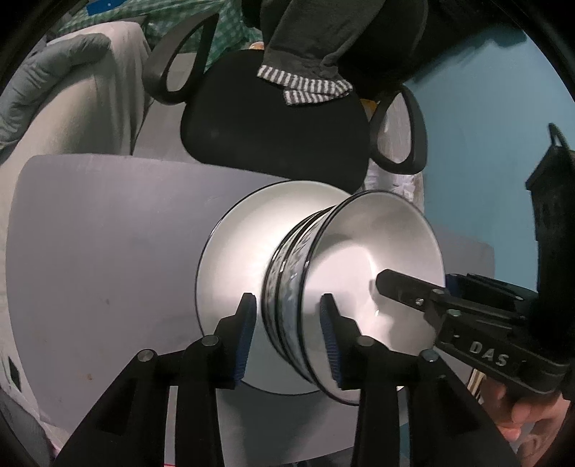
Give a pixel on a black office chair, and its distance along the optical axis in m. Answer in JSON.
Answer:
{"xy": [273, 126], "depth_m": 0.434}

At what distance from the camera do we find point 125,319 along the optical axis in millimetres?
153

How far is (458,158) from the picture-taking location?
1.674 ft

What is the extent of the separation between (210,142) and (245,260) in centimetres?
35.0

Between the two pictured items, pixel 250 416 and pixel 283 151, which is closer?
pixel 250 416

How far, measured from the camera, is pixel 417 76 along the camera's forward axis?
0.613 metres

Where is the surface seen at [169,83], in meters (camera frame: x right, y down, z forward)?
(-0.571, -0.775, 0.754)

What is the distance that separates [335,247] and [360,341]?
0.223ft

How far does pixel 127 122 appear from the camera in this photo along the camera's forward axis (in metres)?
0.599

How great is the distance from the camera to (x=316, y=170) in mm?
465

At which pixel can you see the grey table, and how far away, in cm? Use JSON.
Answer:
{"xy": [101, 252], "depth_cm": 14.7}

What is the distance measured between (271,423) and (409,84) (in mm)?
1156

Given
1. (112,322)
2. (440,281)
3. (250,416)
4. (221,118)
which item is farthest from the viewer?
(221,118)

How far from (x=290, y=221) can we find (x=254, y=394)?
0.592 ft

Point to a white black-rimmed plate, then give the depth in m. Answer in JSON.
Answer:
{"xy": [237, 259], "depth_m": 0.144}

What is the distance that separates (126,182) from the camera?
6.16 inches

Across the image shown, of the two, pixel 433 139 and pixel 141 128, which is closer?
pixel 433 139

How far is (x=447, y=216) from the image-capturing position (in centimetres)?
56.4

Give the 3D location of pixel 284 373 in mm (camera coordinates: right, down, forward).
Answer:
(-1, 98, 144)

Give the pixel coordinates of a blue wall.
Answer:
(485,144)

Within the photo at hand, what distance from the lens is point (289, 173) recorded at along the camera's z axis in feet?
1.473
